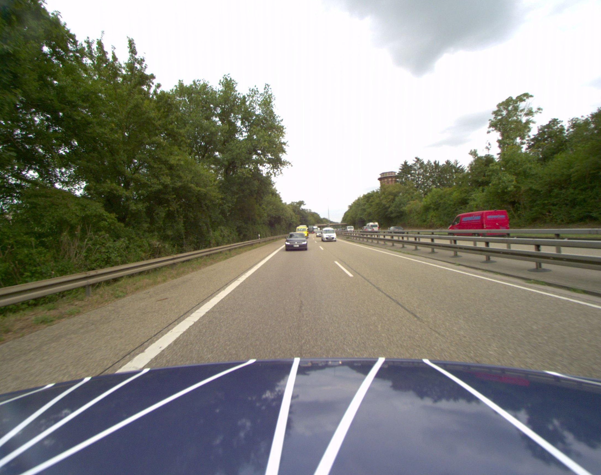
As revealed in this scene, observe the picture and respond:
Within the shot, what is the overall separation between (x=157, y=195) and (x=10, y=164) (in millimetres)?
10034

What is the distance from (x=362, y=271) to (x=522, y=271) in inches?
194

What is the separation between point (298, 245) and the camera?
2077 centimetres

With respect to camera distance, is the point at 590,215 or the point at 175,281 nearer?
the point at 175,281

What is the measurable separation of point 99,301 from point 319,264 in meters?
8.42

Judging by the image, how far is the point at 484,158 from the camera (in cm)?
3691

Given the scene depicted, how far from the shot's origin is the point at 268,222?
56586 millimetres

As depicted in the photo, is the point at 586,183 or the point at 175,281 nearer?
the point at 175,281

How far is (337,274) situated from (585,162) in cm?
2437

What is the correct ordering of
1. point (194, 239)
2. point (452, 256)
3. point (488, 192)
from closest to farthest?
point (452, 256) < point (194, 239) < point (488, 192)

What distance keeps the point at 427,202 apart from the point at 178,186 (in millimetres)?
45328

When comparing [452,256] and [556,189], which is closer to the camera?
[452,256]

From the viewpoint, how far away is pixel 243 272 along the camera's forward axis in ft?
34.2

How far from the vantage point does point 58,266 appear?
8784 mm

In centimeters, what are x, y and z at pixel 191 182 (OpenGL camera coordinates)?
(-764, 386, -1734)

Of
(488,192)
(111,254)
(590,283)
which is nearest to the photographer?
(590,283)

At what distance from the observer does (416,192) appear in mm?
62472

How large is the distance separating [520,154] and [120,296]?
35927 millimetres

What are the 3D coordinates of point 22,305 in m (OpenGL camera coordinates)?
(-5.04, -1.23, -4.49)

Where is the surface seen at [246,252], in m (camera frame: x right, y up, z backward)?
(-4.37, -1.20, -19.88)

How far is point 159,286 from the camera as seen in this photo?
26.3 ft

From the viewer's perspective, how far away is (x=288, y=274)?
9.58m

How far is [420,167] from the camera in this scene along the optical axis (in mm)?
71384
